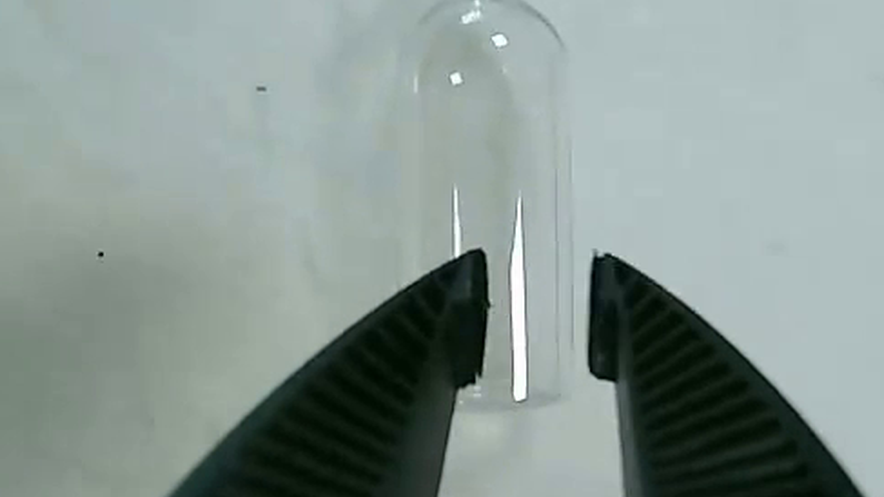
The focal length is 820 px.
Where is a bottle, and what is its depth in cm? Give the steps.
Pixel: (483, 62)
Edge pixels: (404, 172), (569, 169)
Apparent size = √((569 - 404)² + (172 - 169)²) = 165 px
Physical size ≈ 4.7 cm
Depth = focal length · physical size / apparent size = 820 · 4.7 / 165 = 23.4 cm
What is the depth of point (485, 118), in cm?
23.5
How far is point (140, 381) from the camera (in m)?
0.201
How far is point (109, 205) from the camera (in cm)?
20.5
